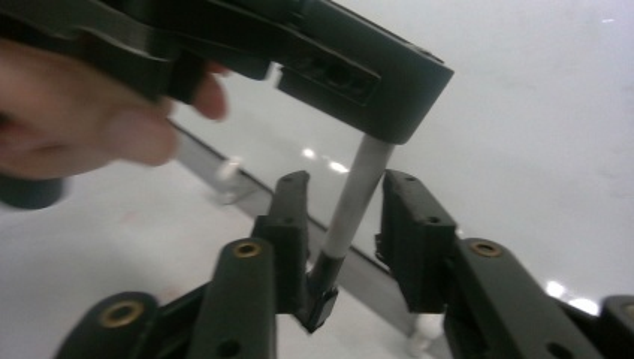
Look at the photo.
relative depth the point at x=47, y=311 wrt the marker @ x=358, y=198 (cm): 8.7
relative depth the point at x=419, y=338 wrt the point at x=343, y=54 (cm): 11.5
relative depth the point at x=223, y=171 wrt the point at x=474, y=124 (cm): 4.3
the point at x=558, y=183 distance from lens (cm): 17.6
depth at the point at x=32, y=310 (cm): 17.9
